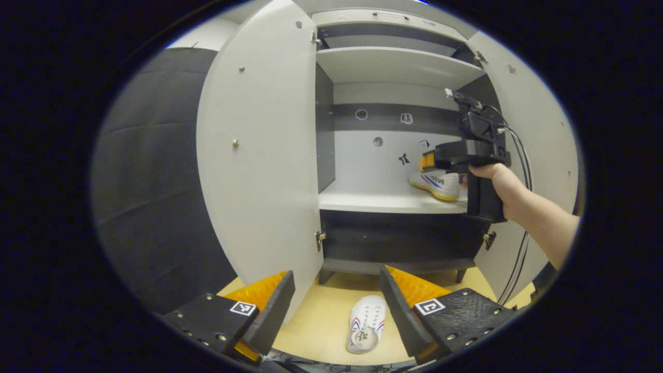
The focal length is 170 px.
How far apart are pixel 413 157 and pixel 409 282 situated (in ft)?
1.635

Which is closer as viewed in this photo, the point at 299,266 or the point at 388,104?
the point at 299,266

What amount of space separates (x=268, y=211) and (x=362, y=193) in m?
0.280

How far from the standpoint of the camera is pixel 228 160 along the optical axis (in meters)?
0.137

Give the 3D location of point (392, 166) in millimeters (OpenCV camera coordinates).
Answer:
(207, -88, 530)

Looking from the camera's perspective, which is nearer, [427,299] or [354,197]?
[427,299]

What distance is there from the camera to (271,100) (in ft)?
0.602

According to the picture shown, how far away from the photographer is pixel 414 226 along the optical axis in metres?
0.550

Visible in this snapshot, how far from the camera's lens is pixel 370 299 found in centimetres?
34.4

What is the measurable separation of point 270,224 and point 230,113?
16.5 cm

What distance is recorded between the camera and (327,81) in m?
0.434

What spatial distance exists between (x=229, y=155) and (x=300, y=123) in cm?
17.0

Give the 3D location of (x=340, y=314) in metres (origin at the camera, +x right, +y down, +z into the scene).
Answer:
(0.021, 0.374, 0.314)

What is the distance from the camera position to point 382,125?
1.626 feet

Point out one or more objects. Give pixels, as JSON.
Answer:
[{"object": "higher shelf", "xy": [393, 65]}, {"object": "cable", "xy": [521, 254]}]

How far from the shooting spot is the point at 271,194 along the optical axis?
0.212 meters

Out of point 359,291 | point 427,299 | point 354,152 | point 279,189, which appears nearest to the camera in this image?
point 427,299

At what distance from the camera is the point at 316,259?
386mm
